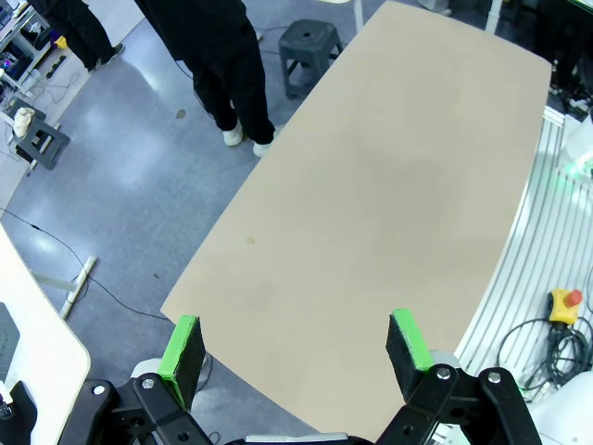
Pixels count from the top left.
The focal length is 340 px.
Which has the lower depth value, point x=95, y=303 or point x=258, y=28? Tell me briefly.
Going with point x=95, y=303.
Work out whether point x=544, y=179 or point x=216, y=148 is the more distant one. Tell me briefly.
Farther: point x=216, y=148
Find which of point x=573, y=209 and point x=120, y=276 lies farther from the camera. Tell me briefly.
Farther: point x=120, y=276
I need to know: is point x=98, y=216 over 0.8 m from the camera? Return a boolean.
True
